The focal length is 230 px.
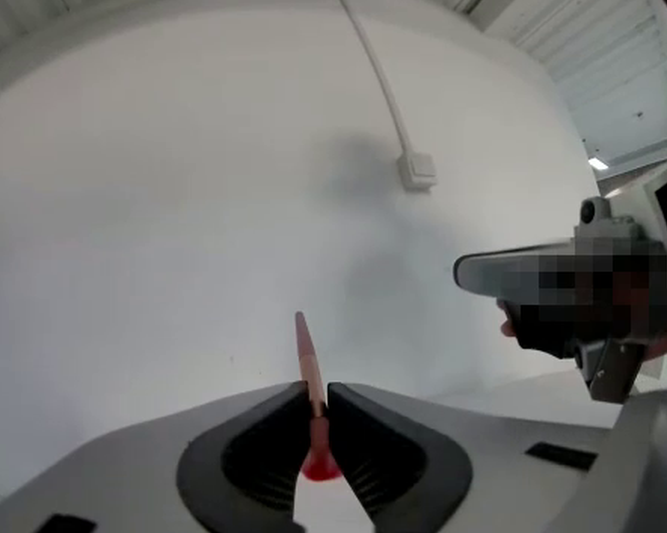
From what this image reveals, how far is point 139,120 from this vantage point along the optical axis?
15.26 inches

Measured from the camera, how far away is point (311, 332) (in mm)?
456

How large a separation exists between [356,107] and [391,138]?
0.122 m

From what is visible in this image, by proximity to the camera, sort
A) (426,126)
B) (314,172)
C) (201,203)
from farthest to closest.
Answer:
(426,126) → (314,172) → (201,203)

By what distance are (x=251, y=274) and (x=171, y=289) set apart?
0.167 meters

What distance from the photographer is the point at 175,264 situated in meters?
0.397

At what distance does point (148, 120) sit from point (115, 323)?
1.559 ft

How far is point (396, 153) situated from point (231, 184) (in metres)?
0.411

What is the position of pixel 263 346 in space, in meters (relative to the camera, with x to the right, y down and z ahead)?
(-0.140, 0.161, 0.429)

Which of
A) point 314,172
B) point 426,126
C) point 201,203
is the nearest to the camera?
point 201,203

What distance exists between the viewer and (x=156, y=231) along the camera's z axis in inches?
15.35

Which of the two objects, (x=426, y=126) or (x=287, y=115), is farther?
(x=426, y=126)

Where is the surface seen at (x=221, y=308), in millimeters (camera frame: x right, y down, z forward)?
(-221, 83, 414)

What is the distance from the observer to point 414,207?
54.8 centimetres

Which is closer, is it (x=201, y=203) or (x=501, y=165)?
(x=201, y=203)

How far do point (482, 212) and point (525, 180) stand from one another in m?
0.356

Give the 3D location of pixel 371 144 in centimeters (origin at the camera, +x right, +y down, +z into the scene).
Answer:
(9.9, -30.8, 53.4)

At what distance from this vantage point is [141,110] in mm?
389

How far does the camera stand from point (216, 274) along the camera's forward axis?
41.7cm

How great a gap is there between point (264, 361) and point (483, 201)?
743 millimetres

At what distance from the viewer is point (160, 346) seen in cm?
37.3

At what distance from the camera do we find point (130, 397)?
0.339 metres

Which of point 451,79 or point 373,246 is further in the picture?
point 451,79
